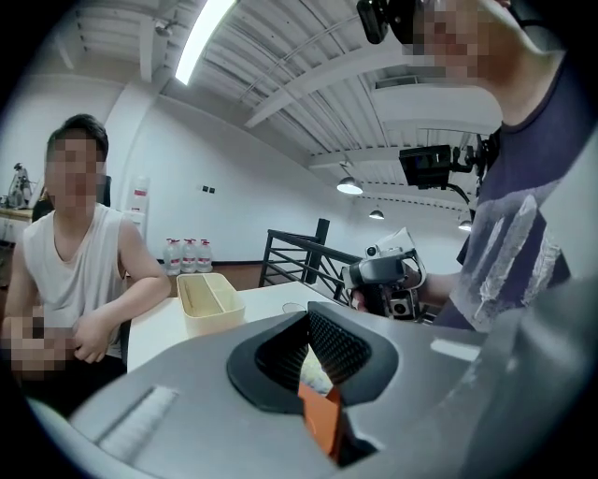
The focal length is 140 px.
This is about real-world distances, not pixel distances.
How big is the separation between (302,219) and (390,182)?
280.8 centimetres

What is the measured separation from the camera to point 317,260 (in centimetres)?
231.5

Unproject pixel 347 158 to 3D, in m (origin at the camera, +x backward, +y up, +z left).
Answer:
(-2.760, 1.730, -0.984)

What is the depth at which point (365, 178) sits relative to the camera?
3789mm

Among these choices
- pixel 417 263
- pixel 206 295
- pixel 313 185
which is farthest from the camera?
pixel 313 185

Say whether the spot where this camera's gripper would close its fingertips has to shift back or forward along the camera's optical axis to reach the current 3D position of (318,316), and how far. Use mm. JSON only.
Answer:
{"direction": "back", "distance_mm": 22}

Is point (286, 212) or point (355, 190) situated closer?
point (355, 190)

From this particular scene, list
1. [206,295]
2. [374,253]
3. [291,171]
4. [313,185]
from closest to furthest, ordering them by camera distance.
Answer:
[374,253]
[206,295]
[291,171]
[313,185]

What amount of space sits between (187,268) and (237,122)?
274.7cm

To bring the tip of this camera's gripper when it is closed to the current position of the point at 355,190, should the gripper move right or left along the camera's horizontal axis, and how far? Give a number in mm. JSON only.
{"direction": "right", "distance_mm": 1047}

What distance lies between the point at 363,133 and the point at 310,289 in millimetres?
2850

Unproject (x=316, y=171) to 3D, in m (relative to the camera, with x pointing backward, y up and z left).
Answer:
(-3.708, 1.849, -0.401)

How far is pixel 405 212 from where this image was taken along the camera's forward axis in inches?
146.25

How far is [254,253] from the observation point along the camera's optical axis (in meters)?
2.915

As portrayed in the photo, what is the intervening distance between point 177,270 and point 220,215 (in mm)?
1165

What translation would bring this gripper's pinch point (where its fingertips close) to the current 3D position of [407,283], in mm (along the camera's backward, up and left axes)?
(-71, -17, -154)

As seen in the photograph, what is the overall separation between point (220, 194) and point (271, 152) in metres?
1.431

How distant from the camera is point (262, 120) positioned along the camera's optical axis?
200.8 centimetres

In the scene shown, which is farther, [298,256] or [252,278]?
[298,256]

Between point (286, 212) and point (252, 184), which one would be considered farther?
point (286, 212)

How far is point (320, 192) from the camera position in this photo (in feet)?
12.995

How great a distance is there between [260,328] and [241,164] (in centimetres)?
299.2

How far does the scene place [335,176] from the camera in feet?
13.969

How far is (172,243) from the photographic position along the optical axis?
5.382ft

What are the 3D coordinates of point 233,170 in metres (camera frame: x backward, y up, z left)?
(-2.338, 1.256, 1.283)

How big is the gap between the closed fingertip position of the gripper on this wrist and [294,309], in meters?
0.382

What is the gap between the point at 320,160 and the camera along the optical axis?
3.237 meters
